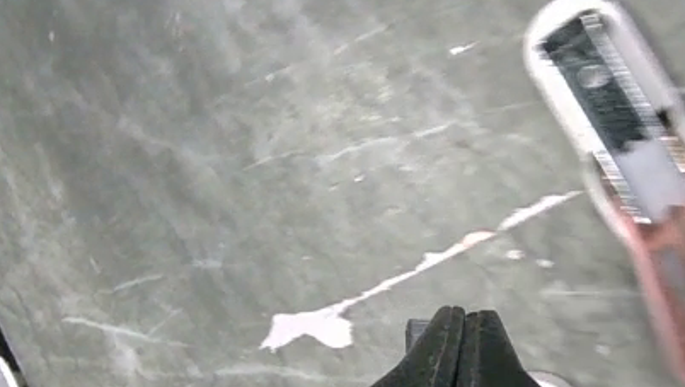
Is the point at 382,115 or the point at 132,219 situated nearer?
the point at 382,115

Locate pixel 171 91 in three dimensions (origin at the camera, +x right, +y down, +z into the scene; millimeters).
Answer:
(-53, -32, 254)

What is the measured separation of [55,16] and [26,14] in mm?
12

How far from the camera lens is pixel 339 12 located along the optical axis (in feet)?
0.730

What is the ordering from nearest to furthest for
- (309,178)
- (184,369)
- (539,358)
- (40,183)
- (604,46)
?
(604,46) → (539,358) → (309,178) → (184,369) → (40,183)

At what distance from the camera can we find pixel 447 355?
11.3 centimetres

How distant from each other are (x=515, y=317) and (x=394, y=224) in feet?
0.148

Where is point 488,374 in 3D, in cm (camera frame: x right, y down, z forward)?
(2.1, 2.6, 10.2)

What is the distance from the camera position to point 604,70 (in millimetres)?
179

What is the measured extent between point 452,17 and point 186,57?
90 mm

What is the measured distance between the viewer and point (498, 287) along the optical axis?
208 mm

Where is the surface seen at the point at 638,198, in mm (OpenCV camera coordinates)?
(77, 1, 182)

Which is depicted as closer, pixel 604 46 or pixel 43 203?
pixel 604 46

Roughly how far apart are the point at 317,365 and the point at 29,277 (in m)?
0.118

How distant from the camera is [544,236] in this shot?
7.86 inches

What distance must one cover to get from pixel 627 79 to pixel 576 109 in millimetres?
15

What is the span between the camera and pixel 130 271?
27.0 cm

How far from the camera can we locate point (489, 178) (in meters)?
0.206

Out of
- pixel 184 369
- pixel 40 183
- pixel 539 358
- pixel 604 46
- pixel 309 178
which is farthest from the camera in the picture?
pixel 40 183

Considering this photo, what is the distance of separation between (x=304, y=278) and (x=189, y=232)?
0.044 meters

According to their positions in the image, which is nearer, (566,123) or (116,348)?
(566,123)

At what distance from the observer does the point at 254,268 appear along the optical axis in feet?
0.808

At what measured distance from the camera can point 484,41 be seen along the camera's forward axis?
0.664 feet
